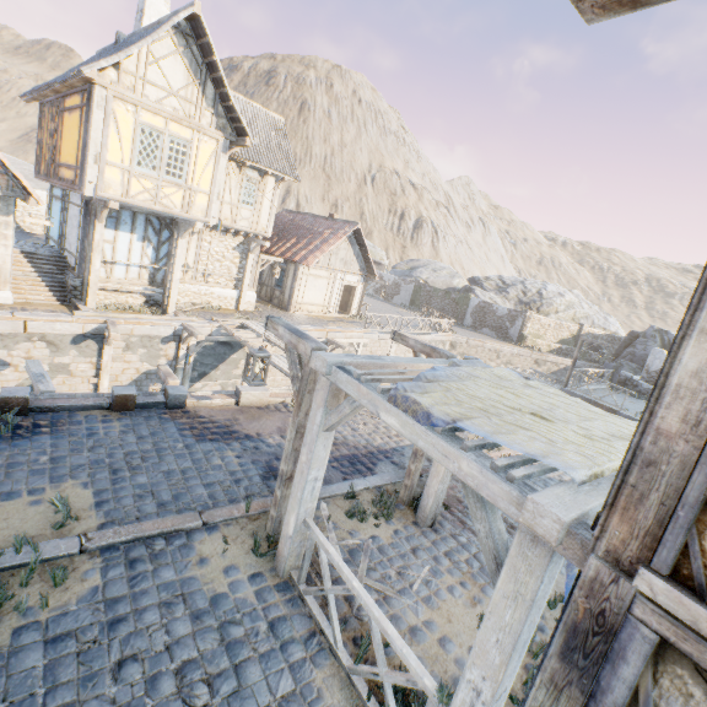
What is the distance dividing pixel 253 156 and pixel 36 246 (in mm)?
9518

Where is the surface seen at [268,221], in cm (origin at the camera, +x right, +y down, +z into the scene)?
(-422, -665, 1951)

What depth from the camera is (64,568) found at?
4592mm

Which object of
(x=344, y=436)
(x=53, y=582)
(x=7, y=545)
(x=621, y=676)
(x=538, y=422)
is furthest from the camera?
(x=344, y=436)

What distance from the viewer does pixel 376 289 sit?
45143 mm

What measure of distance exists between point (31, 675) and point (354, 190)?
257 feet

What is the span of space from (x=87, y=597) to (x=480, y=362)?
5.80 meters

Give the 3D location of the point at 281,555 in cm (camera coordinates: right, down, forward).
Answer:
(-93, 264, 530)

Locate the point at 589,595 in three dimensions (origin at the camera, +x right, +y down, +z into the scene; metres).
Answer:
(1.31, 1.34, 2.19)

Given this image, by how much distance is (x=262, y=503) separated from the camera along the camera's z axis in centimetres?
648

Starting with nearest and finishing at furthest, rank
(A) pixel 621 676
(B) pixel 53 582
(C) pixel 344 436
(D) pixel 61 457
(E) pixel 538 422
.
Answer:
(A) pixel 621 676
(E) pixel 538 422
(B) pixel 53 582
(D) pixel 61 457
(C) pixel 344 436

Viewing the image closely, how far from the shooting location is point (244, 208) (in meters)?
18.4

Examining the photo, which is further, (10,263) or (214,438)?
(10,263)

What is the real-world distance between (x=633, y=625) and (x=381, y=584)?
13.3 ft

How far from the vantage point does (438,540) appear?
673 centimetres

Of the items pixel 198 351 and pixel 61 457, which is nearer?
pixel 61 457

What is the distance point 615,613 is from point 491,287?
46.4 metres

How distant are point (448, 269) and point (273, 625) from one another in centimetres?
4599

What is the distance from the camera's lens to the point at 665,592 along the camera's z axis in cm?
193

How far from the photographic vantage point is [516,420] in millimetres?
3729

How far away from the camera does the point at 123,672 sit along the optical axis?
3.87 meters

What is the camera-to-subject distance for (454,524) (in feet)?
23.8

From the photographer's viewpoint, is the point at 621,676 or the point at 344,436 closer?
the point at 621,676
